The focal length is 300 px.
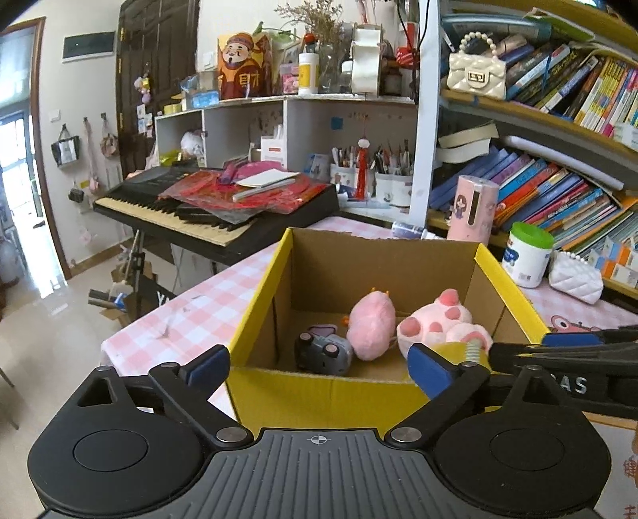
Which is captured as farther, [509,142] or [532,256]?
[509,142]

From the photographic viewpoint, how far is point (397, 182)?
77.6 cm

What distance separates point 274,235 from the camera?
58.0cm

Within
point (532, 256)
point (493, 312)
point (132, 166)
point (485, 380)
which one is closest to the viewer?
point (485, 380)

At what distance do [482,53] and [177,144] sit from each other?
1.258 m

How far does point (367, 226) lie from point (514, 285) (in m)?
0.452

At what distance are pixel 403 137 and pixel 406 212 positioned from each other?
0.844 feet

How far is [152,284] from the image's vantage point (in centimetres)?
110.8

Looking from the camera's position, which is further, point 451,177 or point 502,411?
point 451,177

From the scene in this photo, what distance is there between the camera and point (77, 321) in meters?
1.375

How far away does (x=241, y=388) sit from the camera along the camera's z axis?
16.5 centimetres

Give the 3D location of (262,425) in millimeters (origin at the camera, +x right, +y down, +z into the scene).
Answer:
(-41, 105, 186)

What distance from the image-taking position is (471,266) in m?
0.334

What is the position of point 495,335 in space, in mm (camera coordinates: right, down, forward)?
(181, 63, 269)

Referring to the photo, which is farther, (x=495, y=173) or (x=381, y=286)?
(x=495, y=173)

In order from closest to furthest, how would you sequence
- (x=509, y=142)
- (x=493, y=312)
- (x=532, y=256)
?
(x=493, y=312) → (x=532, y=256) → (x=509, y=142)

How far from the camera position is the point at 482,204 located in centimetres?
45.3

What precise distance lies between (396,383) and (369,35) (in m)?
0.615

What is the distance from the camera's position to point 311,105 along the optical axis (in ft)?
2.667

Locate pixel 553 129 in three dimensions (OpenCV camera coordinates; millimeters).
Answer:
(518, -323, 451)

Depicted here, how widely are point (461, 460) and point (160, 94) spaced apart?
1974 mm

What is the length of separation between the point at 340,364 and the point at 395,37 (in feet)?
2.811

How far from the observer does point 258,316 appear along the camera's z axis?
0.216 m
